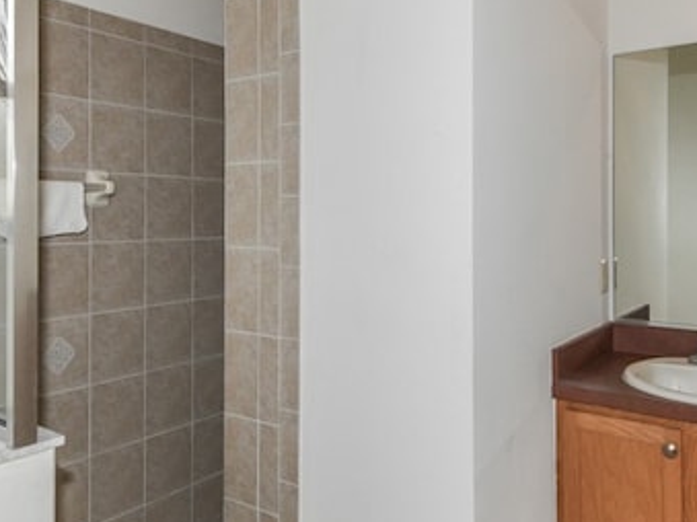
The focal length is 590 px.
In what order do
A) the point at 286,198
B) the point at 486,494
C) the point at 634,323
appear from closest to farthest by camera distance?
1. the point at 486,494
2. the point at 286,198
3. the point at 634,323

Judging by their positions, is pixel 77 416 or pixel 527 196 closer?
pixel 527 196

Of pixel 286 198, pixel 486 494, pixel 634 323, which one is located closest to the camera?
pixel 486 494

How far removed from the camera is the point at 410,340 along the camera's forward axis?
1.48 metres

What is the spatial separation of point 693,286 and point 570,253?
0.54 m

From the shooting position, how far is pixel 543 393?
5.63 ft

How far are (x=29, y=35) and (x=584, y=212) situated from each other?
1.60m

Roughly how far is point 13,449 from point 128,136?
1502 millimetres

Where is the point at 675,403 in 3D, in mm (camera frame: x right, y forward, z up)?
(896, 1513, -392)

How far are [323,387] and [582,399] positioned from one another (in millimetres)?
761

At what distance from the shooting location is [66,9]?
89.4 inches

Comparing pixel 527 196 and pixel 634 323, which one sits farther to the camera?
pixel 634 323

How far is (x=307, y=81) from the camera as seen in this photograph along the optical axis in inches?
65.9

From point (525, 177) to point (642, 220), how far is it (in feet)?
2.66

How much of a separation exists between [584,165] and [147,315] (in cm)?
180

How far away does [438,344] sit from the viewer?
142 cm

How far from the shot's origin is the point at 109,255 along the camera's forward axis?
7.98 ft

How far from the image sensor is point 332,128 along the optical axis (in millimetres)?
1620

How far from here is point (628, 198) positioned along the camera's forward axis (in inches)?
82.7

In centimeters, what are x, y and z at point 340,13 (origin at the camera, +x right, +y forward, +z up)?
(-1, 158, 67)

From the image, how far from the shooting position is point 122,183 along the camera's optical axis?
246cm

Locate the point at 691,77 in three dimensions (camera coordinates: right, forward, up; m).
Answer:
(1.24, 1.94, 0.67)

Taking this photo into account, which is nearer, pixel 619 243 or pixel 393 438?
pixel 393 438
